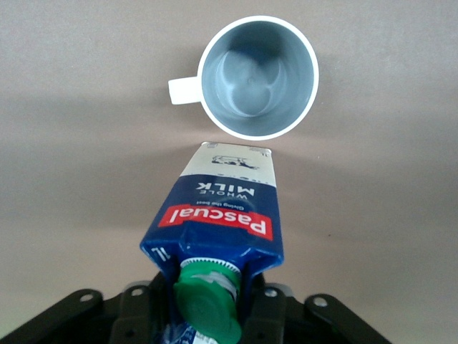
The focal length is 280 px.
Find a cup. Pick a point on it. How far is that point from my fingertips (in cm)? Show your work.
Where the fingertips would meet: at (213, 280), depth ≈ 16.4 cm
Cup: at (255, 84), depth ≈ 27.9 cm
Forward = object depth - fingertip depth = 27.9 - 16.4 = 11.5 cm
Right of the fingertips ≈ 3.4 cm
Down from the fingertips ≈ -15.4 cm
Total distance = √(forward² + right² + down²) = √(11.5² + 3.4² + (-15.4)²) = 19.5 cm
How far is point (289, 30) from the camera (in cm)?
17.7
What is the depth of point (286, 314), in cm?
10.8
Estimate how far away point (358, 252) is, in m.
0.34
